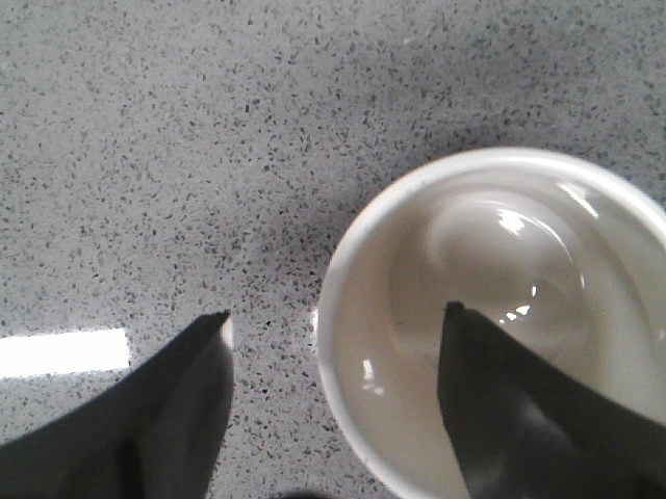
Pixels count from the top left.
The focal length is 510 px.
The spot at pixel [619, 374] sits 18.1 centimeters from the camera.
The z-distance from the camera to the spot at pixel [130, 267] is 24.5 centimeters.
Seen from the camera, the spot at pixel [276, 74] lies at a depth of 22.8 centimeters.
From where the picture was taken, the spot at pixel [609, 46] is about 19.9 centimeters away.
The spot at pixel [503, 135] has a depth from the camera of 20.7 centimeters.
